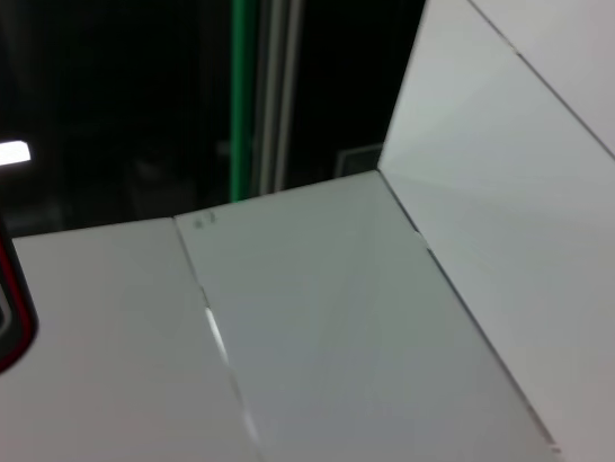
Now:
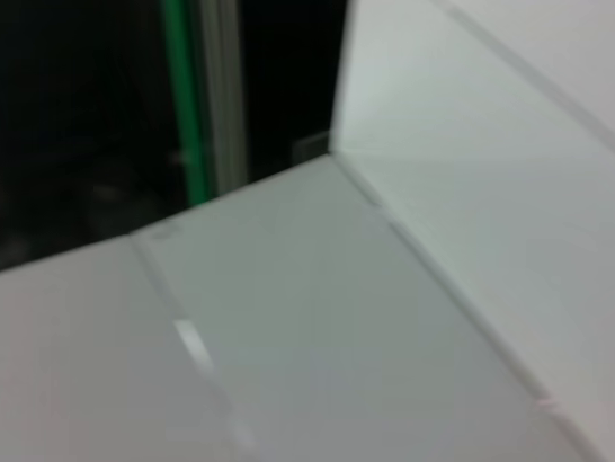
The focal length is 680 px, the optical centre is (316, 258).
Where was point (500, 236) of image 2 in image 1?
[536, 279]
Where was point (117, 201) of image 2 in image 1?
[157, 181]
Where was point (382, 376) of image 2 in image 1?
[395, 397]
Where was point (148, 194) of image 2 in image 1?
[187, 179]
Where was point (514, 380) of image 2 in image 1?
[526, 424]
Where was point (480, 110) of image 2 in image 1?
[537, 152]
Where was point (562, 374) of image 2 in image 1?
[576, 426]
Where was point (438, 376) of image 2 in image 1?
[451, 407]
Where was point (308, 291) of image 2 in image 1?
[335, 301]
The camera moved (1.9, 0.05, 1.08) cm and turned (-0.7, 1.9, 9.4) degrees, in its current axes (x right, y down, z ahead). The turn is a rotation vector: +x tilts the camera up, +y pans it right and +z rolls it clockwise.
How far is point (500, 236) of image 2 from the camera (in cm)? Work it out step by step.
In image 1: (536, 279)
Lens distortion: small
Corrected for the turn = (536, 279) rotated by (0.7, -1.9, -9.4) degrees = (511, 237)
Disparity in x = 511 - 500 = 11 px
Pixels from centre = 511 - 316 = 195 px
Depth = (focal length * move right - pixels from centre * move ahead) / disparity = (680 * 1.9 - 195 * 1.08) / 11 = (1292 - 210.6) / 11 = 1081.4 / 11 = 98.3 cm
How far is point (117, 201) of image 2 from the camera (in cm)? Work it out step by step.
In image 1: (157, 181)
Lens distortion: small
Corrected for the turn = (157, 181) rotated by (0.7, -1.9, -9.4) degrees = (122, 201)
Disparity in x = 122 - 117 = 5 px, too small to triangulate
Depth ~ 347.2 cm
